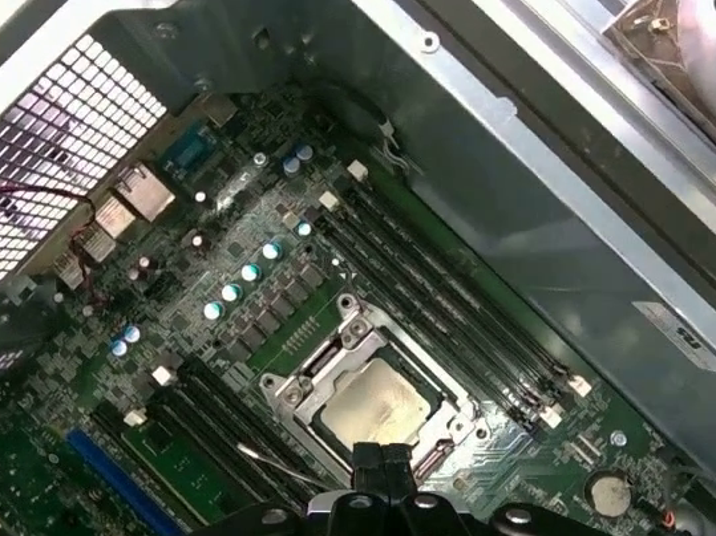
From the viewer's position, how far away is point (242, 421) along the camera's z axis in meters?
0.26

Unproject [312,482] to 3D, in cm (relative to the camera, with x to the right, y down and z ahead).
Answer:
(-2.2, 10.5, 25.8)

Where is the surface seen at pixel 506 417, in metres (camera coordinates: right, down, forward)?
(0.074, 0.075, 0.266)

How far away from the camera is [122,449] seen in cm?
25.9

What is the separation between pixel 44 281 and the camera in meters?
0.25

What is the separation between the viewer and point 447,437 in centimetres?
26.1

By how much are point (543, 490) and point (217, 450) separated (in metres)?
0.17

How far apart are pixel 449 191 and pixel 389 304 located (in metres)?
0.07

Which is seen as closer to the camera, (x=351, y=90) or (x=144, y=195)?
(x=351, y=90)

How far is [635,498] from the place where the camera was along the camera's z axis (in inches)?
10.59

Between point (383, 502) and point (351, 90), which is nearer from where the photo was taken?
point (383, 502)

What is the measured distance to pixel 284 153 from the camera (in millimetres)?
266

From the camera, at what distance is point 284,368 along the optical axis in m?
0.26

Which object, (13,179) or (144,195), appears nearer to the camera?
(13,179)

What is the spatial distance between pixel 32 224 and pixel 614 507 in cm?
29.8

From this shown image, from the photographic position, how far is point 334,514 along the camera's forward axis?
4.29 inches

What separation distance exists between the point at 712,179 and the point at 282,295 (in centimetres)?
24.7
